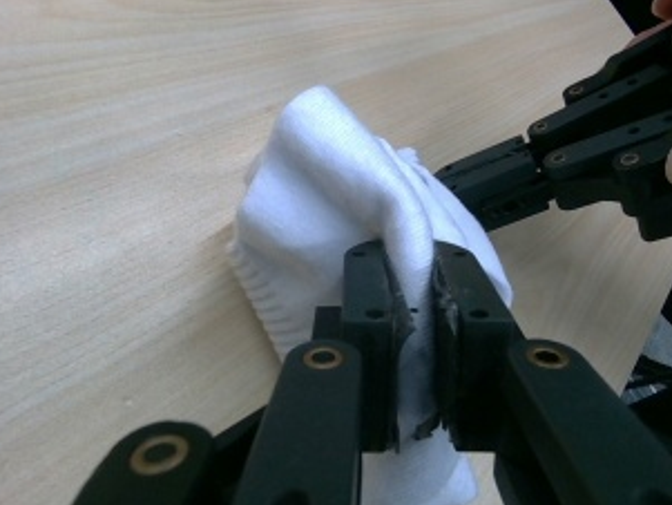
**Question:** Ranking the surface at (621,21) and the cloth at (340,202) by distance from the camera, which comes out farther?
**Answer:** The surface at (621,21) is further.

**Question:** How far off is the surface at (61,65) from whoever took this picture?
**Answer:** About 15.1cm.

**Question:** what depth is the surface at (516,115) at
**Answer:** Estimated at 27.3cm.

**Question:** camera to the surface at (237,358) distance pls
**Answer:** It's about 14.4cm away.

